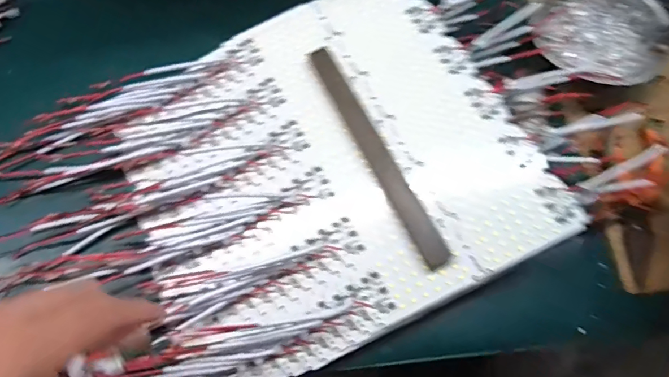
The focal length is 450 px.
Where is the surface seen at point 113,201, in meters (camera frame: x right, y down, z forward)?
(-0.191, 0.011, 0.374)

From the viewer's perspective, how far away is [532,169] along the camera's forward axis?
0.370 m

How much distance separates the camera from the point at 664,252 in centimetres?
40.2

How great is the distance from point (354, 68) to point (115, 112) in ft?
0.737

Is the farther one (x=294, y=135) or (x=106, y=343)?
(x=294, y=135)

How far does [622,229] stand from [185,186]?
386mm

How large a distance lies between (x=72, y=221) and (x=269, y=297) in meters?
0.181

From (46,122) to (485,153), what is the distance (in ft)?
1.278

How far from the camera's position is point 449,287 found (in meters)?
0.350

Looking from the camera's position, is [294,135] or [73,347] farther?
[294,135]

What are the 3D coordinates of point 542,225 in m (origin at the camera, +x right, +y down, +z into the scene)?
(0.158, 0.028, 0.359)

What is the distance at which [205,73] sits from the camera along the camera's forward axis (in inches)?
16.66

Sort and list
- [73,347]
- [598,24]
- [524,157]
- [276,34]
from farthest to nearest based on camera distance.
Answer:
[598,24] > [276,34] > [524,157] > [73,347]

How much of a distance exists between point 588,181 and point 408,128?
0.467ft

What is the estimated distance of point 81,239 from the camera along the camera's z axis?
1.226ft

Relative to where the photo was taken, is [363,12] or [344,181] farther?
[363,12]

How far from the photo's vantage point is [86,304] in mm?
210

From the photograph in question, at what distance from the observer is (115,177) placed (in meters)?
0.400

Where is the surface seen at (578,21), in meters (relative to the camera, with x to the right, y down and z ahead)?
(0.248, -0.171, 0.486)

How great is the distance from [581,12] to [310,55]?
0.948 feet

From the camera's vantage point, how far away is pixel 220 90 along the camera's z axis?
0.418 metres

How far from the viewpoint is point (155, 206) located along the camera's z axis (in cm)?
38.0

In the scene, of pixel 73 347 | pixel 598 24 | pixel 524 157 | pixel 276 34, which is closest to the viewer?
pixel 73 347
